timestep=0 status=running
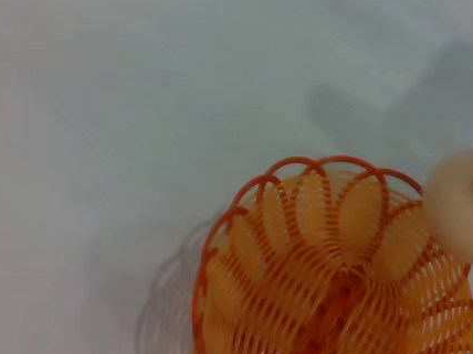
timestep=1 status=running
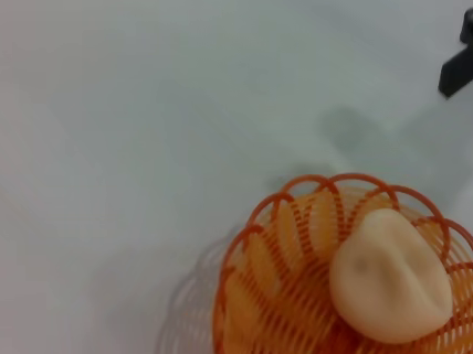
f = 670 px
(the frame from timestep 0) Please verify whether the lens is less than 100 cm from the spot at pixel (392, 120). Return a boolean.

true

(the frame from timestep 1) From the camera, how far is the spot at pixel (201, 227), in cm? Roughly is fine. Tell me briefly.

Approximately 37 cm.

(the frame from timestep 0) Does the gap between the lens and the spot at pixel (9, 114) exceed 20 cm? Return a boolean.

true

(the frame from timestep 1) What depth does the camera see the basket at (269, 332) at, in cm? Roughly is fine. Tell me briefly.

Somewhere near 33 cm.

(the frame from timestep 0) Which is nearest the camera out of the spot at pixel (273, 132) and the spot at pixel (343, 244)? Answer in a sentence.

The spot at pixel (343, 244) sits closer.

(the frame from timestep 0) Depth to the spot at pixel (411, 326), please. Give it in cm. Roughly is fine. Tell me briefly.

About 34 cm from the camera.

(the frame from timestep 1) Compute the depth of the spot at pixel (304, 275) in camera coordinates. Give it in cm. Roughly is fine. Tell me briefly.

Somewhere near 35 cm.

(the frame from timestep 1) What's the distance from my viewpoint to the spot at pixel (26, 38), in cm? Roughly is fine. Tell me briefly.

About 43 cm.

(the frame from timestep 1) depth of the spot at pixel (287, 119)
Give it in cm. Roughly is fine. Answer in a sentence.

It's roughly 46 cm from the lens.

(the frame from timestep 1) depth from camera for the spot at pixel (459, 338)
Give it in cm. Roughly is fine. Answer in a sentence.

Its depth is about 33 cm.

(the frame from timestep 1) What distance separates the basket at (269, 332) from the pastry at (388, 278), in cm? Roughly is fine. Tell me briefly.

approx 6 cm

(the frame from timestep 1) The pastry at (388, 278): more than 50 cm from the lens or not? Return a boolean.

false

